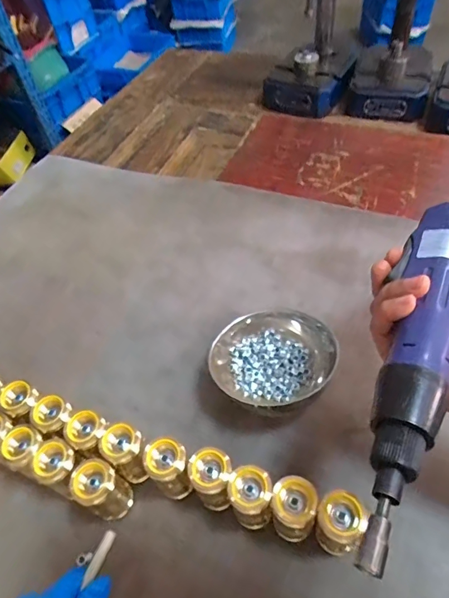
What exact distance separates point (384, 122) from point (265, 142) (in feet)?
0.660

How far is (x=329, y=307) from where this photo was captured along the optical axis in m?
0.456

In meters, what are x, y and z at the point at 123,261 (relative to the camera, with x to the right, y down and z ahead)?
(-0.121, -0.044, 0.510)

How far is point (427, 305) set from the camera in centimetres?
26.0

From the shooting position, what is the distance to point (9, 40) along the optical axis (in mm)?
1083

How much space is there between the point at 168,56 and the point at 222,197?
0.502 m

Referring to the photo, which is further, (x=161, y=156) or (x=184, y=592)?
(x=161, y=156)

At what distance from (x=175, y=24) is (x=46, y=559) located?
2073 millimetres

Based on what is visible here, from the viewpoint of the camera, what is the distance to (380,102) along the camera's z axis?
670 millimetres

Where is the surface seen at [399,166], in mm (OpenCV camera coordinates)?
(240, -181, 584)

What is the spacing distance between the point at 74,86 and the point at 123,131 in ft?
2.867

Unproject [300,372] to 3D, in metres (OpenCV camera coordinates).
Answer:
(0.071, 0.069, 0.399)

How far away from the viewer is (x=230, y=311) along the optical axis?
1.520 ft

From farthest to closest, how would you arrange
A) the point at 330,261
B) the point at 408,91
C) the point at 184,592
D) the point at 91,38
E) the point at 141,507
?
the point at 91,38 > the point at 408,91 > the point at 330,261 > the point at 141,507 > the point at 184,592

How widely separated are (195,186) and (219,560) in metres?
0.442

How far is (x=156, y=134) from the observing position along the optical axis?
723mm

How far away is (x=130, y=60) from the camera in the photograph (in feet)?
5.351

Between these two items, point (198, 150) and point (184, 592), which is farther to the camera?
point (198, 150)

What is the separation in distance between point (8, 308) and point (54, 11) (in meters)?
1.383

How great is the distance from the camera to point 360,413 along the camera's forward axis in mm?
383

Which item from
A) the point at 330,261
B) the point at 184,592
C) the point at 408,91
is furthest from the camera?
the point at 408,91

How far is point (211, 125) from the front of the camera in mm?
718

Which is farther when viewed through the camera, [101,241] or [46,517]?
[101,241]
